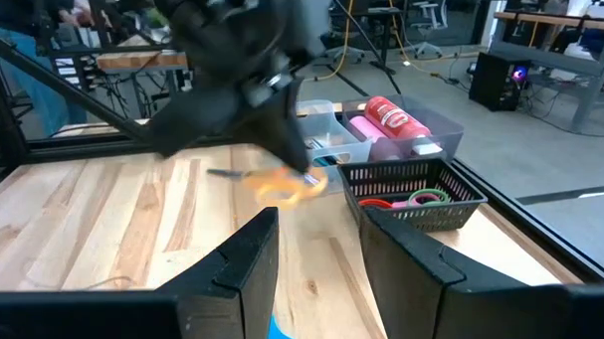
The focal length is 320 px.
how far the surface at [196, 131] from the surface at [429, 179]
15.3 inches
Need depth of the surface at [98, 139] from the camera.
24.4 inches
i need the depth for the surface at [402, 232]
3.4 inches
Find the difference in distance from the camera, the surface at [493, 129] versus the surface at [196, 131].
106.7 inches
